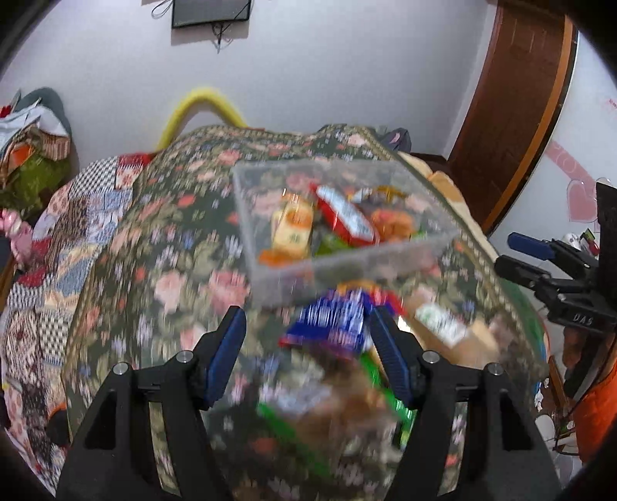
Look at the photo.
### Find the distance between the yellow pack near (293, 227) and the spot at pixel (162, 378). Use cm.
19.9

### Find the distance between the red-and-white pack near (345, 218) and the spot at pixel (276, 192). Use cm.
11.3

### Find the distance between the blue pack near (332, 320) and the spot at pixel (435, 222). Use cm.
21.4

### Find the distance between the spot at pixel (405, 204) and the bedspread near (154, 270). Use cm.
36.2

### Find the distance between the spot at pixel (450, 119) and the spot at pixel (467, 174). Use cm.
54.1

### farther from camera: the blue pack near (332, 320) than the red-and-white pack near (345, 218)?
no

